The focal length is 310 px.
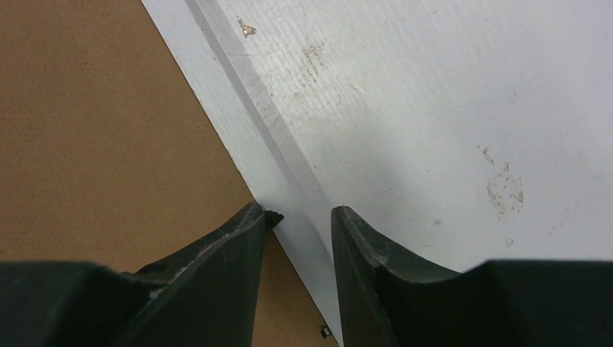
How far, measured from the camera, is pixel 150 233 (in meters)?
0.159

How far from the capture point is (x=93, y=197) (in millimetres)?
159

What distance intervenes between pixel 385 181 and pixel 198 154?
0.096 m

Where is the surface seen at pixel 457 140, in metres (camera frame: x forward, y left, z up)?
(0.156, -0.077, 0.016)

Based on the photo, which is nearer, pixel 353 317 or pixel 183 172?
pixel 353 317

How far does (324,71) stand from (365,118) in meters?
0.031

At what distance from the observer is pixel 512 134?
0.154 metres

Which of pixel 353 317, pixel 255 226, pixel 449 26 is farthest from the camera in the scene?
pixel 449 26

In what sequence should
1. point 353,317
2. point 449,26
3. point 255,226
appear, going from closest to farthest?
point 353,317 → point 255,226 → point 449,26

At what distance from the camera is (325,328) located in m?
0.158

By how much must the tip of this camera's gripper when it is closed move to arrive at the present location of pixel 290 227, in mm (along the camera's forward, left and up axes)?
(7, 4, -9)

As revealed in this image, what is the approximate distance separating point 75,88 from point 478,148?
20.4 cm

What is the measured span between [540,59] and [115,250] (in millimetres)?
231

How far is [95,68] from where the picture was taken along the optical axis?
153mm

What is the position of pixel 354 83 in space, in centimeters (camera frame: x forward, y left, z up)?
(15.7, -2.5, 4.5)

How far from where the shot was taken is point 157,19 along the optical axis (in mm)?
147

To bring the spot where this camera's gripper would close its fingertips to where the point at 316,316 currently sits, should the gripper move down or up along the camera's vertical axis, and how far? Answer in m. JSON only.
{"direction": "down", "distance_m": 0.055}

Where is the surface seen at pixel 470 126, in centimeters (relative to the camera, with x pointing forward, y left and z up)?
(15.5, -8.3, 2.3)

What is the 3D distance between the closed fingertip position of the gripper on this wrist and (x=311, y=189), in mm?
19

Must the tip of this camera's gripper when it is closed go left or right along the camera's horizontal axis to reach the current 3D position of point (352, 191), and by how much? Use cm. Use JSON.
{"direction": "right", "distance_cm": 2.8}

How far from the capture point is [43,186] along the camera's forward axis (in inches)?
6.27

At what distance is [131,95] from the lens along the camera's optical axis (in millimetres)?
154

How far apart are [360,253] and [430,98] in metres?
0.102

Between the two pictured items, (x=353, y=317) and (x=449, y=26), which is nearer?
(x=353, y=317)

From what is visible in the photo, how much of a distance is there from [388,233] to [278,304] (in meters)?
0.067

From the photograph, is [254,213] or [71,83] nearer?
[254,213]

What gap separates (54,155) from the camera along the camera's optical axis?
15.8 cm
